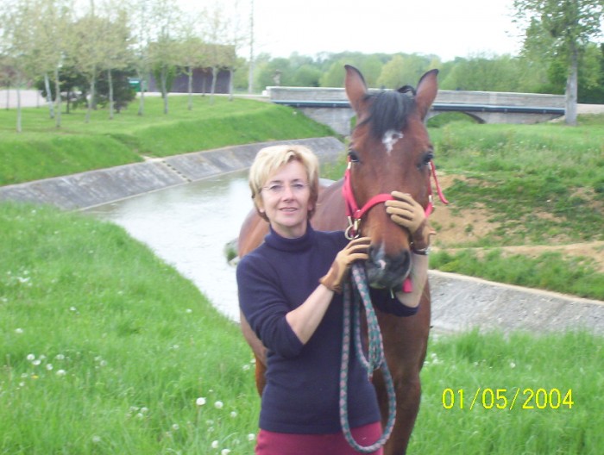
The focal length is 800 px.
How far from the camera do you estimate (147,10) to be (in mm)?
47219

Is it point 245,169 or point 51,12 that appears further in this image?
point 245,169

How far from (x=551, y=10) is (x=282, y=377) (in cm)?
3739

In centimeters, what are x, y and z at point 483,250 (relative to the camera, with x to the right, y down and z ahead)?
(304, 38, 1336)

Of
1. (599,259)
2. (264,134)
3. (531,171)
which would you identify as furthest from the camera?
(264,134)

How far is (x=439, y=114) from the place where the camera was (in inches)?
1972

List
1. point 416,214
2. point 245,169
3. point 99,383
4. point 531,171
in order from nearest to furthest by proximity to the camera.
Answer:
point 416,214 → point 99,383 → point 531,171 → point 245,169

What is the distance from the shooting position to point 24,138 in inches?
1064

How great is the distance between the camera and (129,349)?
6520 millimetres

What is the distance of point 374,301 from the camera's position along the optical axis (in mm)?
2967

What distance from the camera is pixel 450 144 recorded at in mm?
23031

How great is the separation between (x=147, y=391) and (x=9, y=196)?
18.2m

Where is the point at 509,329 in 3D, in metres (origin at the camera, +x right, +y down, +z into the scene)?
(2.70, 1.33, 10.38)

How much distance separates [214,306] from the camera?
12242mm

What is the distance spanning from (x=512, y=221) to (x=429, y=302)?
12278mm

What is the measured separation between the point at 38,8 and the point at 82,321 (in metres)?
25.8

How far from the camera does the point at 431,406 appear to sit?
5012 millimetres

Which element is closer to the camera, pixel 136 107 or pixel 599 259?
pixel 599 259

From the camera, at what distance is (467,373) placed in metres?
5.79

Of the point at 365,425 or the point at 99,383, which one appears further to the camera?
the point at 99,383

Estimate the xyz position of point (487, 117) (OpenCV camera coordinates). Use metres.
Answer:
(11.79, -7.01, 50.84)

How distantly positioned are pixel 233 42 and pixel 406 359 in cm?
5765

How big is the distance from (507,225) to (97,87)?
106ft
